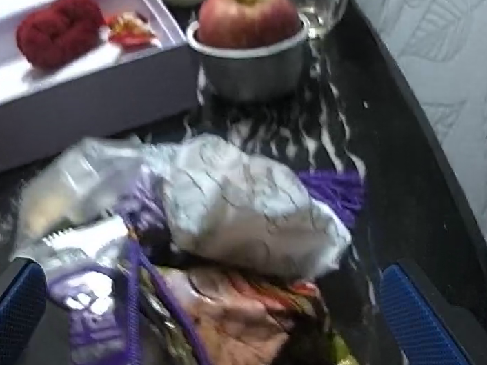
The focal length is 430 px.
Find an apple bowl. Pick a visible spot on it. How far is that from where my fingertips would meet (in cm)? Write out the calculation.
Where the fingertips would meet: pixel (217, 255), depth ≈ 12.9 cm
Apple bowl: pixel (251, 67), depth ≈ 29.9 cm
Ahead = object depth − fingertip depth = 29.9 − 12.9 = 17.0 cm
Right of the fingertips ≈ 2.6 cm
Down from the fingertips ≈ -8.6 cm
Straight-line distance = √(ahead² + right² + down²) = √(17.0² + 2.6² + (-8.6)²) = 19.2 cm
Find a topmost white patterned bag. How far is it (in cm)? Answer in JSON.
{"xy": [244, 212], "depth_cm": 16.9}
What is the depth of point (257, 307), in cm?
15.2
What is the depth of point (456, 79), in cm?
39.6
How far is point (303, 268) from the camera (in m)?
0.180
